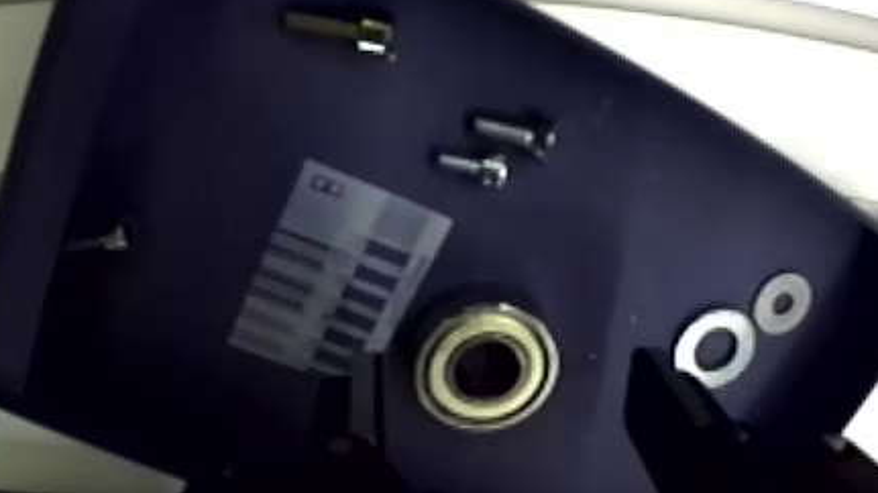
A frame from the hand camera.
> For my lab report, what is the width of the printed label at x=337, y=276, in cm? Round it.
~4 cm
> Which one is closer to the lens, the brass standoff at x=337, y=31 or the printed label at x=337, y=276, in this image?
the brass standoff
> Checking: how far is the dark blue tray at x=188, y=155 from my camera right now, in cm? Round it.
~17 cm
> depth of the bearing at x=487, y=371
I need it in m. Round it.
~0.19 m
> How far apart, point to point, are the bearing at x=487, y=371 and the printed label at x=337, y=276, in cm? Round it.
~4 cm
